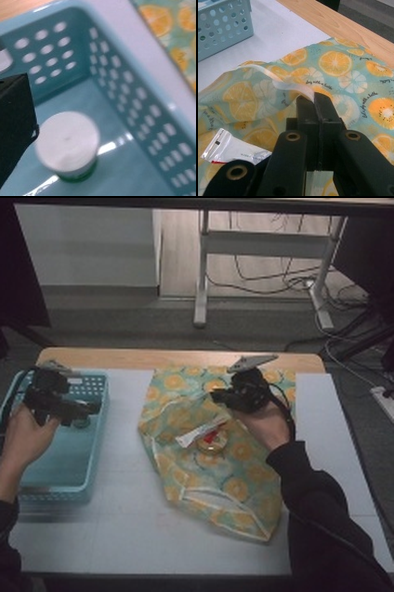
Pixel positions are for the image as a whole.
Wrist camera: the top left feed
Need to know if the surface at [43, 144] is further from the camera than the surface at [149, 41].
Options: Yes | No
No
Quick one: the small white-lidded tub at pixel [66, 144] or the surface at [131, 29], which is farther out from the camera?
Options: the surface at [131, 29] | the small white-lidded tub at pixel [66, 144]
the surface at [131, 29]
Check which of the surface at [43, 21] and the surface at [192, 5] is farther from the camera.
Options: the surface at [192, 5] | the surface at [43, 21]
the surface at [192, 5]
